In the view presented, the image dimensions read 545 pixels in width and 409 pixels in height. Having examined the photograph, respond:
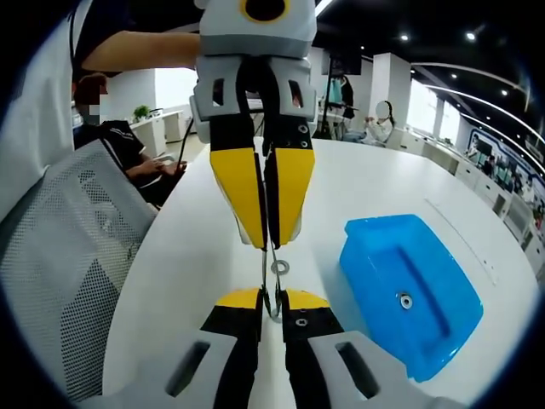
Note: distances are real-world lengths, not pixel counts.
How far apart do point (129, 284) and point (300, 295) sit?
7.34 inches

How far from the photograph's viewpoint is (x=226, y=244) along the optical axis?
0.209 metres

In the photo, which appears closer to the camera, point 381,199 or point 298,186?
point 298,186

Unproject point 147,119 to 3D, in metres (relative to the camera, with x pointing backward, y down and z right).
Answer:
(-2.385, -1.624, -2.326)

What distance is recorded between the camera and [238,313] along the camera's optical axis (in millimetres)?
75

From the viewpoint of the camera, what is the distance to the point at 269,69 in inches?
3.74

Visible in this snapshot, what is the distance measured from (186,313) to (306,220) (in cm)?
19.4

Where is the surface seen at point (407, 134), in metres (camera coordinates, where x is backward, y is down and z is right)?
(-2.402, -1.348, 2.410)

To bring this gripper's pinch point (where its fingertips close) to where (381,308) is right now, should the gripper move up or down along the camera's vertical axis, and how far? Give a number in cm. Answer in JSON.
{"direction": "down", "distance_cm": 2.0}

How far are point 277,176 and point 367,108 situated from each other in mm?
4764

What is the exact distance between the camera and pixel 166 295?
5.56 inches

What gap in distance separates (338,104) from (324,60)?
0.609 meters

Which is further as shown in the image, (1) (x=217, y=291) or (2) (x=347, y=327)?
(1) (x=217, y=291)

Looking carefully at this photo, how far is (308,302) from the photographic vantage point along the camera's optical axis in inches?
3.45

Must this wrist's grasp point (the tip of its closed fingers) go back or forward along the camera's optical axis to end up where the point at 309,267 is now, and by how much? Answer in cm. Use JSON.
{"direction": "forward", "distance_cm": 6.1}

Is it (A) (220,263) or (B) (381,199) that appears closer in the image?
(A) (220,263)

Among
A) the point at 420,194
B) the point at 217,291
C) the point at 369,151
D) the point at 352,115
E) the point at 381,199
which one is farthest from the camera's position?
the point at 352,115

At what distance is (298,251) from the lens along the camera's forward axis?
205 millimetres

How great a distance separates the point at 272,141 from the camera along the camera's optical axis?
3.52 inches

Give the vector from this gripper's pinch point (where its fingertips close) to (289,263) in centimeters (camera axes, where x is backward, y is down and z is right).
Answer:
(-6.5, -0.1, 1.2)

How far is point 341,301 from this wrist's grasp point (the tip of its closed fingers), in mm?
73

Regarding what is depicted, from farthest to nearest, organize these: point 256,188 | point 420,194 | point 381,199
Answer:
point 420,194
point 381,199
point 256,188

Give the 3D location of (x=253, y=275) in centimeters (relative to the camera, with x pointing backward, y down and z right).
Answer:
(-17.5, 6.9, -2.2)

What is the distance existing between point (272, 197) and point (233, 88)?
7.0 cm

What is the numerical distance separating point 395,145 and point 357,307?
3.793 metres

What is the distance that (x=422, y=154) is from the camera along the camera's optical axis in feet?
6.733

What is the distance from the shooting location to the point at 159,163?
75.8cm
